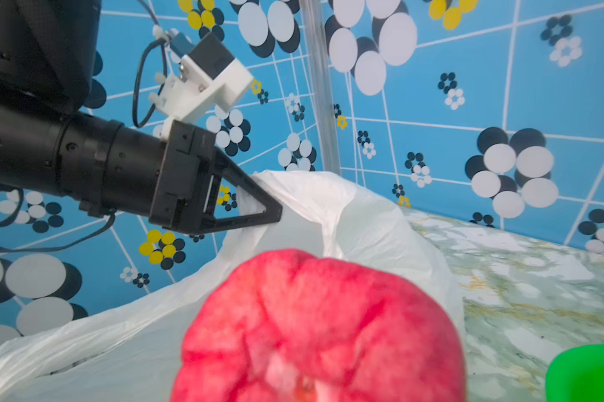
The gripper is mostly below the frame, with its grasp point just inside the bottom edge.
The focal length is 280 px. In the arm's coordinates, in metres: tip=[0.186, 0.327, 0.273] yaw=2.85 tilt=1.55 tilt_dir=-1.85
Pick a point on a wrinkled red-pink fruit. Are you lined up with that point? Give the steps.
Wrinkled red-pink fruit: pixel (318, 392)
Going straight down, the gripper lands at: (301, 388)
Gap right in the picture ≈ 0.009 m
Gap up in the picture ≈ -0.021 m
Picture right, in the arm's axes = (cos(yaw), sin(yaw)) = (cos(2.85), sin(2.85)) = (-0.958, 0.287)
Picture up, in the arm's axes = (-sin(yaw), cos(yaw)) = (-0.287, -0.958)
Move = gap right × picture right + gap up × picture up = 0.009 × (-0.958, 0.287) + (-0.021) × (-0.287, -0.958) = (-0.003, 0.023) m
Target = tip + move = (0.186, 0.327) + (-0.003, 0.023) = (0.183, 0.350) m
Distance to move = √((-0.003)² + 0.023²) = 0.023 m
Lined up (within 0.02 m)? 0.023 ≥ 0.02, so no
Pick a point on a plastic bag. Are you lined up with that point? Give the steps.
Plastic bag: pixel (88, 376)
Going straight down, the gripper lands at: (301, 388)
Gap right in the picture ≈ -0.157 m
Gap up in the picture ≈ 0.068 m
Picture right, in the arm's axes = (cos(yaw), sin(yaw)) = (cos(2.85), sin(2.85)) = (-0.958, 0.287)
Picture up, in the arm's axes = (-sin(yaw), cos(yaw)) = (-0.287, -0.958)
Move = gap right × picture right + gap up × picture up = -0.157 × (-0.958, 0.287) + 0.068 × (-0.287, -0.958) = (0.131, -0.110) m
Target = tip + move = (0.186, 0.327) + (0.131, -0.110) = (0.317, 0.217) m
Distance to move = √(0.131² + (-0.110)²) = 0.171 m
Lined up (within 0.02 m)? 0.171 ≥ 0.02, so no
